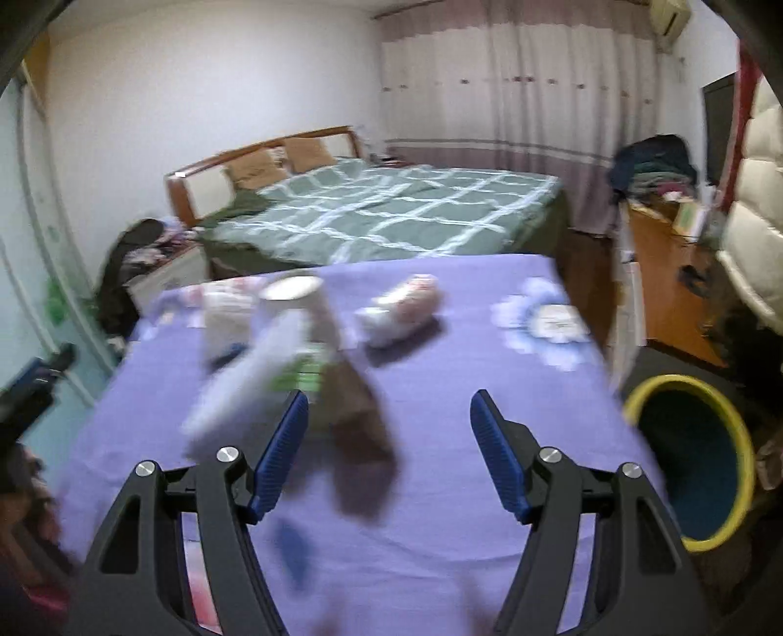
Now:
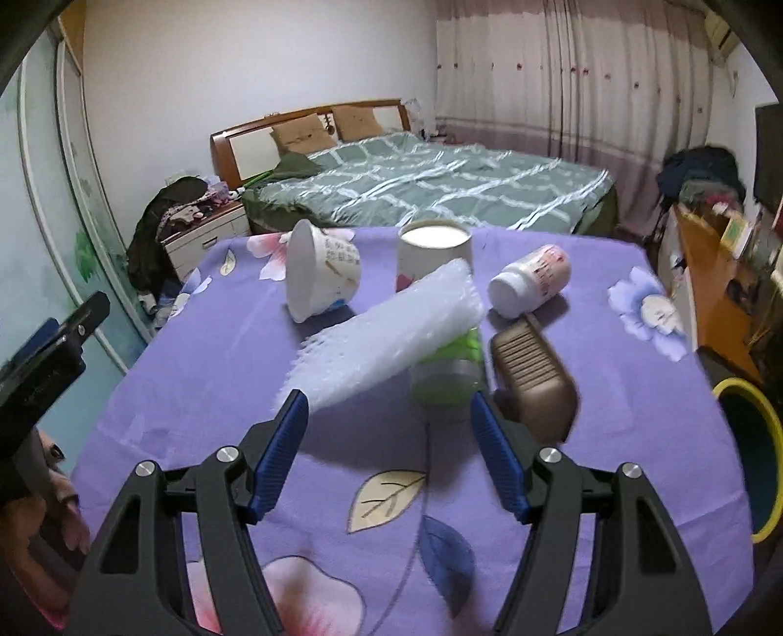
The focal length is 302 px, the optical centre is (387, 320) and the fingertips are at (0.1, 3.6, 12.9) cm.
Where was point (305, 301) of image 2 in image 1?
[212, 347]
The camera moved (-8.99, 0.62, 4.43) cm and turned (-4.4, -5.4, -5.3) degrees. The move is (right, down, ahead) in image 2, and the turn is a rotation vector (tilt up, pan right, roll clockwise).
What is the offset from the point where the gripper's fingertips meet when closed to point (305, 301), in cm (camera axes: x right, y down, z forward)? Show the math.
In image 1: (212, 347)
Lens distortion: too large to triangulate
Depth ≈ 25.4 cm
Right of the camera ≈ -7.1 cm
Down from the camera ≈ -1.7 cm
From the fingertips = (right, down, depth) - fingertips = (-7.1, -1.7, 25.4) - (0.1, 3.6, 12.9) = (-7.2, -5.3, 12.5) cm
Is that point where the fingertips would close? no
